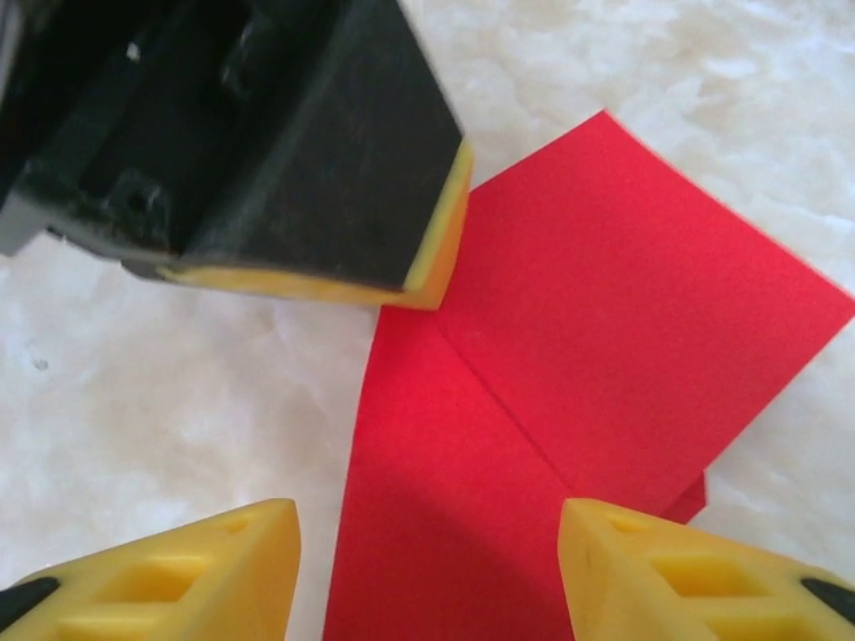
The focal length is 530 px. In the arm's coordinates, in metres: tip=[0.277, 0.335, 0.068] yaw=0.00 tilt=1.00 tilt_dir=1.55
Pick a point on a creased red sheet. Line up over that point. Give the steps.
Creased red sheet: pixel (619, 323)
Where the gripper would land: (423, 563)
Gap right in the image ≈ 0.058 m
Gap up in the image ≈ 0.065 m
Image right, in the arm's axes = (cos(yaw), sin(yaw)) = (cos(0.00), sin(0.00)) = (1.000, 0.000)
Image up, in the arm's axes = (-sin(yaw), cos(yaw)) = (0.000, 1.000)
Move = gap right · image right + gap up · image up = 0.058 · (1.000, 0.000) + 0.065 · (0.000, 1.000) = (0.058, 0.065) m
Target = tip + move = (0.277, 0.335) + (0.058, 0.065) = (0.335, 0.400) m
Length of the move = √(0.058² + 0.065²) = 0.087 m
Lined up to begin with (within 0.02 m)? 0.087 ≥ 0.02, so no
